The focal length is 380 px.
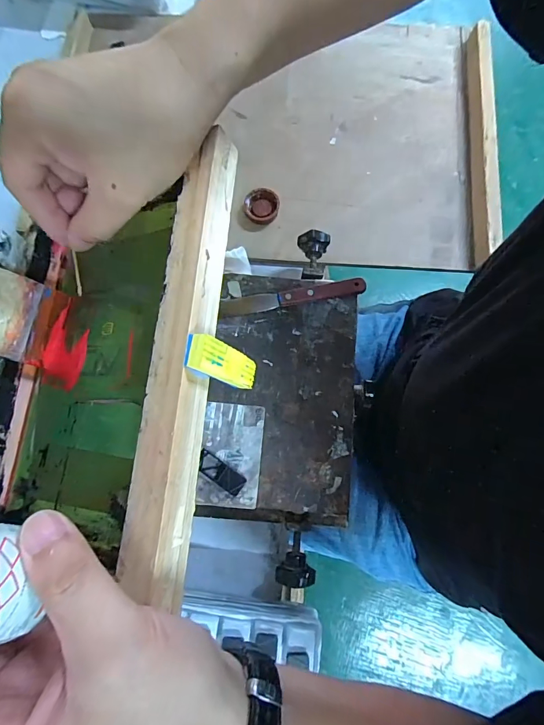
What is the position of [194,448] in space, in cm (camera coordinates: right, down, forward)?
(-4.4, 4.9, 21.4)

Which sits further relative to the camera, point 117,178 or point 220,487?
point 220,487

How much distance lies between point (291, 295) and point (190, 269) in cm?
19.2

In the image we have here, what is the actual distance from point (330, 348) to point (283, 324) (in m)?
0.056

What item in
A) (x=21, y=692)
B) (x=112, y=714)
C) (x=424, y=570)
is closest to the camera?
(x=112, y=714)

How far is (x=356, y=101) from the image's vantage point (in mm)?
541

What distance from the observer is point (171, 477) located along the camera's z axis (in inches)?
7.75

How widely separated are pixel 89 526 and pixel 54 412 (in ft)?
0.317

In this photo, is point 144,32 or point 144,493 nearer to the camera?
point 144,493

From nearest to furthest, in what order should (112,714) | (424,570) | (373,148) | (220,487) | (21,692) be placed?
1. (112,714)
2. (21,692)
3. (220,487)
4. (424,570)
5. (373,148)

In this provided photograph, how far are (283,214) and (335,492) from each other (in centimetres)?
35.5

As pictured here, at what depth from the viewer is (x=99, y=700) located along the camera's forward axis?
0.138 meters

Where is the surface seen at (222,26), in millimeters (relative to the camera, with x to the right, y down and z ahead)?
(-26, -179, 201)

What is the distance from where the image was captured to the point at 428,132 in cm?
52.9

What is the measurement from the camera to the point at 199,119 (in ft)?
0.701

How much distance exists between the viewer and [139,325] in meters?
0.266

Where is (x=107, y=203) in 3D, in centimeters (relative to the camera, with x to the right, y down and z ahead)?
(-9.8, -9.4, 22.5)

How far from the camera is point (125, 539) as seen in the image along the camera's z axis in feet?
0.652

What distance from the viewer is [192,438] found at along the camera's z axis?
212mm

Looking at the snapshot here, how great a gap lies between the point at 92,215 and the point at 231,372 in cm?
12.8

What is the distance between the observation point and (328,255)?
48.9 cm

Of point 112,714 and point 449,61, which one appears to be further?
point 449,61

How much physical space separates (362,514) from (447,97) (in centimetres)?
59.0
